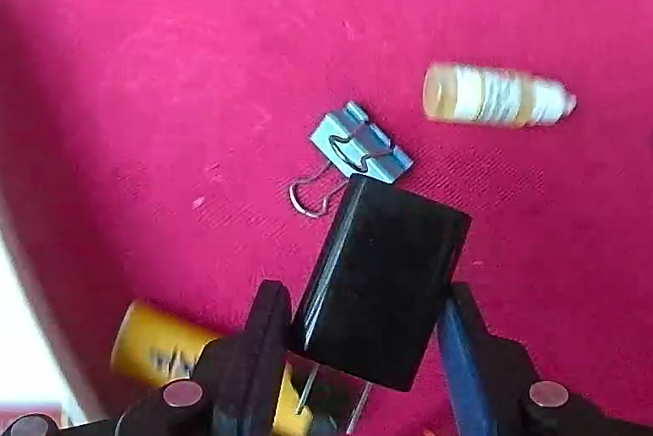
Input: If an object at the centre and the small amber bottle at pixel (495,97) were listed from left to right, would the small amber bottle at pixel (495,97) be listed after or before the centre object?
Output: After.
Input: Is the small amber bottle at pixel (495,97)'s pixel column index in the image lower than the black plug adapter's?
Output: No.
Input: In the OpenGL convention, where the camera looks down the negative z axis, which object has a z value nearer to zero, the small amber bottle at pixel (495,97) or the black plug adapter?
Output: The black plug adapter.
Input: Towing the black plug adapter and the small amber bottle at pixel (495,97) away from the lens together, is the small amber bottle at pixel (495,97) the trailing one?
Output: No.
Input: Which side of the frame, left or right, would you cut away to lose the blue binder clip while keeping the yellow lighter?
Output: Right.
